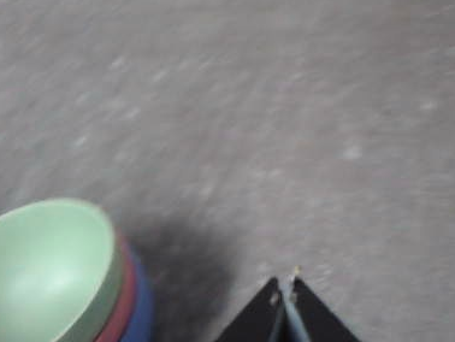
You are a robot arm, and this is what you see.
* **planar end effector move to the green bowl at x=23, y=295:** Left: 207 mm, then down: 165 mm.
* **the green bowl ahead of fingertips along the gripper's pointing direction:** 256 mm.
